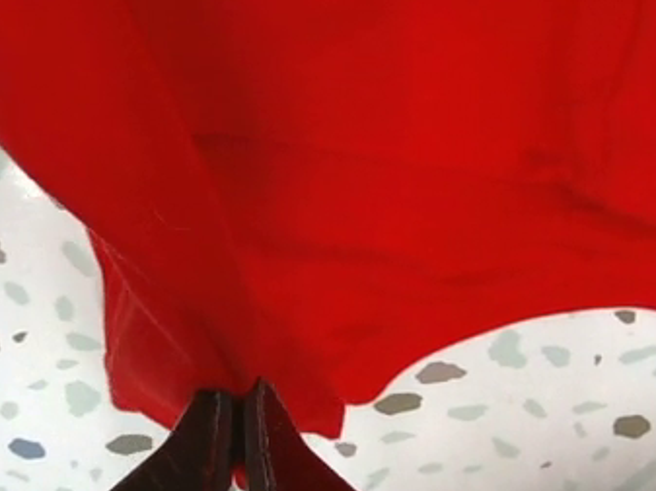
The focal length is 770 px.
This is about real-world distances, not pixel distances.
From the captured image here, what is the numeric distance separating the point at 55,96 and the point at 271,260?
117 mm

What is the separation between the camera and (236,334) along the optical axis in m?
0.157

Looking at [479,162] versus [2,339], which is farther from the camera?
[2,339]

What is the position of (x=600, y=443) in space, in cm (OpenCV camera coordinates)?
(12.7, 9.3, 36.6)

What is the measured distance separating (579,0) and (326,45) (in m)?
0.078

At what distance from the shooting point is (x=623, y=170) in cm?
27.4

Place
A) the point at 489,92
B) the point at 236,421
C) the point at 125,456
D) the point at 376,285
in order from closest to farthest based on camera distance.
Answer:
the point at 236,421 < the point at 489,92 < the point at 376,285 < the point at 125,456

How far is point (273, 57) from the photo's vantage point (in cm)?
23.9

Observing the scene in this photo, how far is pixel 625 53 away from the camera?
0.258 meters

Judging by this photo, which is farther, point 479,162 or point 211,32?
point 479,162

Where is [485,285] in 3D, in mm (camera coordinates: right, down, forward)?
(59, 16, 298)

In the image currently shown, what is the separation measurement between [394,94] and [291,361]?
11.1 centimetres

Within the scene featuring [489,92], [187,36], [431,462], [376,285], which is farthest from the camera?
[431,462]

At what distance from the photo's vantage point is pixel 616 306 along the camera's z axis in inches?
12.49

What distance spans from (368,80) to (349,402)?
0.462ft

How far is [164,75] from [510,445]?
233 mm

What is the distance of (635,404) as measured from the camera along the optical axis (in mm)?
355

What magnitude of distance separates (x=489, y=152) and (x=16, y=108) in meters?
0.158

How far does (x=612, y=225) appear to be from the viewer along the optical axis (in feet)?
0.961

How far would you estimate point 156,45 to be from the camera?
228 millimetres

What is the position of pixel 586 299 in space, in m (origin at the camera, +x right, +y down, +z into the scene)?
(0.101, 0.022, 0.313)

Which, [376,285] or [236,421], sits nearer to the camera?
[236,421]

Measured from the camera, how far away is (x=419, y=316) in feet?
0.995
